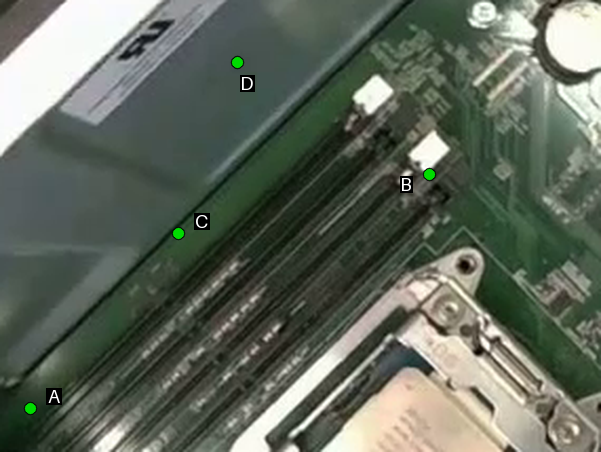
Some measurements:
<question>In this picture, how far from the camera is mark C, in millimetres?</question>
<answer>235 millimetres</answer>
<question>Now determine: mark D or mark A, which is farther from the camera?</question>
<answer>mark A</answer>
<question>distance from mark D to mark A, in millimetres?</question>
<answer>124 millimetres</answer>
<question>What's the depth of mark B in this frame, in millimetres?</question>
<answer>219 millimetres</answer>
